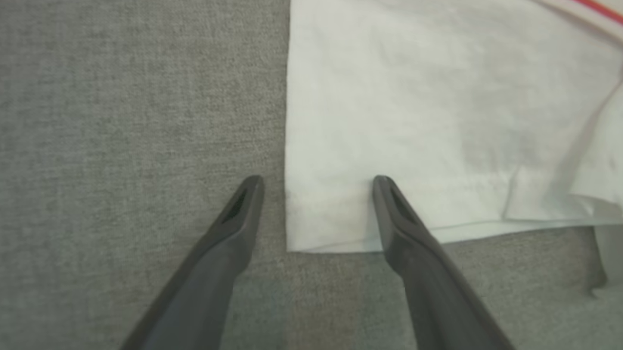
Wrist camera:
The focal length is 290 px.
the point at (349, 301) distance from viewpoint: 10 cm
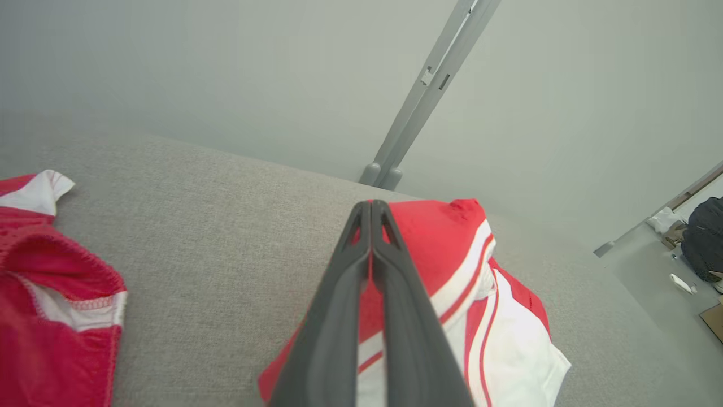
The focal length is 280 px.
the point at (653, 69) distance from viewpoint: 63 cm
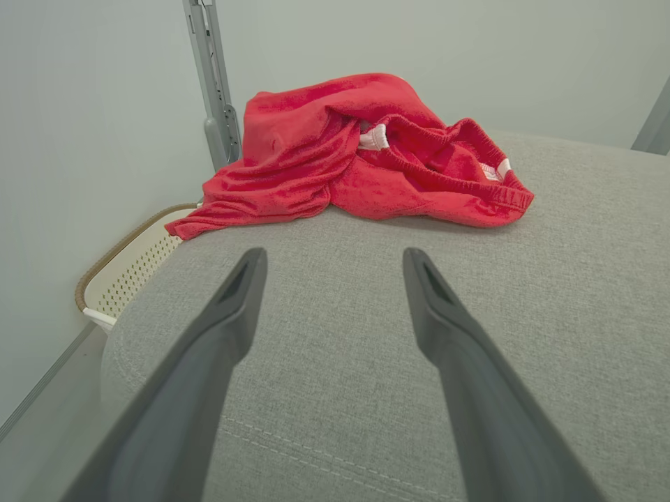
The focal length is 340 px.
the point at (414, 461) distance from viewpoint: 19 cm
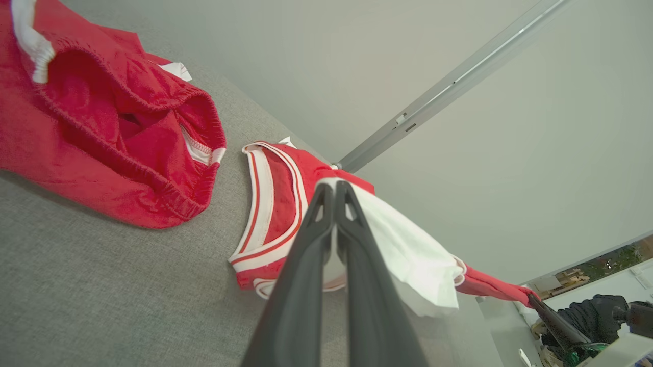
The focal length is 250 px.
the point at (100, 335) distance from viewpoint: 14 cm
